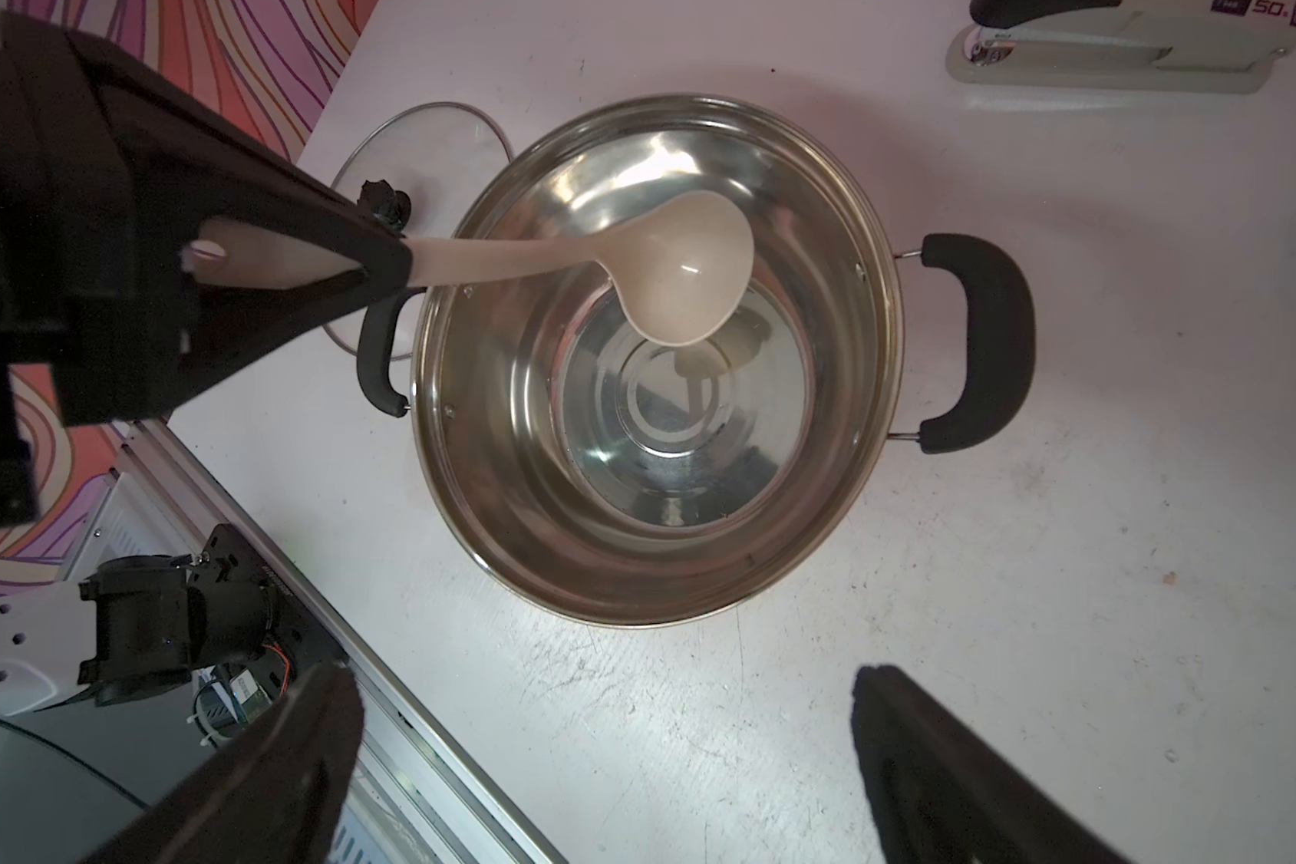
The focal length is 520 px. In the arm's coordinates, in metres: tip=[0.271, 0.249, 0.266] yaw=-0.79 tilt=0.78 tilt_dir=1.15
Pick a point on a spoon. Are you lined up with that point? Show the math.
Spoon: pixel (673, 258)
Going straight down, the gripper lands at: (729, 609)
Error right in the picture ≈ -0.029 m
Error up in the picture ≈ 0.182 m
Picture right, in the arm's axes = (cos(yaw), sin(yaw)) = (cos(-0.79), sin(-0.79)) = (0.704, -0.710)
Picture up, in the arm's axes = (-sin(yaw), cos(yaw)) = (0.710, 0.704)
Move = error right × picture right + error up × picture up = -0.029 × (0.704, -0.710) + 0.182 × (0.710, 0.704) = (0.109, 0.149) m
New position = tip + move = (0.271, 0.249) + (0.109, 0.149) = (0.380, 0.398) m
Length of the move = √(0.109² + 0.149²) = 0.185 m
Lined up (within 0.02 m)? 0.185 ≥ 0.02, so no
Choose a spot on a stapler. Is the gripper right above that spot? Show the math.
Stapler: pixel (1082, 18)
Going straight down, the gripper lands at: (729, 609)
Error right in the picture ≈ 0.198 m
Error up in the picture ≈ 0.288 m
Picture right, in the arm's axes = (cos(yaw), sin(yaw)) = (cos(-0.79), sin(-0.79)) = (0.704, -0.710)
Picture up, in the arm's axes = (-sin(yaw), cos(yaw)) = (0.710, 0.704)
Move = error right × picture right + error up × picture up = 0.198 × (0.704, -0.710) + 0.288 × (0.710, 0.704) = (0.344, 0.062) m
New position = tip + move = (0.271, 0.249) + (0.344, 0.062) = (0.615, 0.311) m
Length of the move = √(0.344² + 0.062²) = 0.350 m
Lined up (within 0.02 m)? 0.350 ≥ 0.02, so no
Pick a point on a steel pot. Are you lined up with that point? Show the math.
Steel pot: pixel (642, 475)
Going straight down, the gripper lands at: (729, 609)
Error right in the picture ≈ -0.073 m
Error up in the picture ≈ 0.071 m
Picture right, in the arm's axes = (cos(yaw), sin(yaw)) = (cos(-0.79), sin(-0.79)) = (0.704, -0.710)
Picture up, in the arm's axes = (-sin(yaw), cos(yaw)) = (0.710, 0.704)
Move = error right × picture right + error up × picture up = -0.073 × (0.704, -0.710) + 0.071 × (0.710, 0.704) = (-0.001, 0.102) m
New position = tip + move = (0.271, 0.249) + (-0.001, 0.102) = (0.270, 0.351) m
Length of the move = √((-0.001)² + 0.102²) = 0.102 m
Lined up (within 0.02 m)? 0.102 ≥ 0.02, so no
